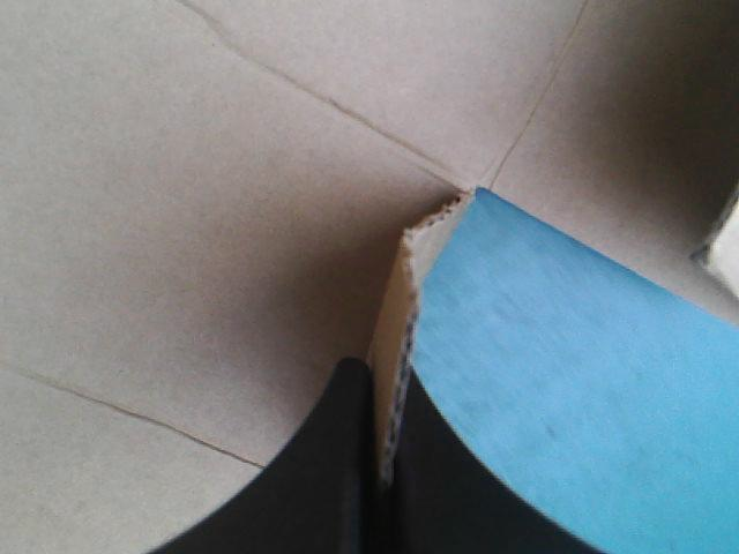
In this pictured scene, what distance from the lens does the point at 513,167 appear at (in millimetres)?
157

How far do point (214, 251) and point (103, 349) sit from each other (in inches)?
1.55

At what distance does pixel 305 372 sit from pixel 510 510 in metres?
0.101

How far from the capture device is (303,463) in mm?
79

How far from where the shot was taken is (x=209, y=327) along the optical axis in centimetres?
15.5

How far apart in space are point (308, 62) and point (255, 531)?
0.112 m

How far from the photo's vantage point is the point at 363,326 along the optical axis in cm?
16.2

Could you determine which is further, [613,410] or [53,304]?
[613,410]

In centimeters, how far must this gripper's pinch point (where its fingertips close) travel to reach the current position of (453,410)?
5.9

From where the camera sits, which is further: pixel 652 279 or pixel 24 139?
pixel 652 279

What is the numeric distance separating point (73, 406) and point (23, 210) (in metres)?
0.054

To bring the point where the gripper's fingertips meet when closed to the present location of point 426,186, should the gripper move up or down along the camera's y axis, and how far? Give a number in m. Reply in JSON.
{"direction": "up", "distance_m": 0.050}

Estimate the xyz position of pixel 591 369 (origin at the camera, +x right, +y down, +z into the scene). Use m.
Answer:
(0.069, 0.037, 0.178)

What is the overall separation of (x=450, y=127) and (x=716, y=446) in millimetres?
141

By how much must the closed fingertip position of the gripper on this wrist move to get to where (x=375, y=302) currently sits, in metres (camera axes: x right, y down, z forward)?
(0.001, -0.017, 0.039)

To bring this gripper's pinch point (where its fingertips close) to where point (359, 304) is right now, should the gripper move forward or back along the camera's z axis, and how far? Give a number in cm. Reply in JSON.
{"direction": "forward", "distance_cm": 3.8}

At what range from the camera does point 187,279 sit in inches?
5.96

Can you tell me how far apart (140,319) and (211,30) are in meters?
0.076

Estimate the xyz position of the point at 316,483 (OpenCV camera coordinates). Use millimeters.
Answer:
(-7, 30, 74)

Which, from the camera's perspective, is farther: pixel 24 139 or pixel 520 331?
pixel 520 331

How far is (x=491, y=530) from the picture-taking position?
0.064 meters

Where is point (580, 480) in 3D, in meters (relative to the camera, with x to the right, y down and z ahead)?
(0.069, 0.075, 0.187)

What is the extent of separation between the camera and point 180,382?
0.518 feet

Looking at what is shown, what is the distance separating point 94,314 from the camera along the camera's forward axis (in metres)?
0.150

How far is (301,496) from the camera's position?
2.78 inches
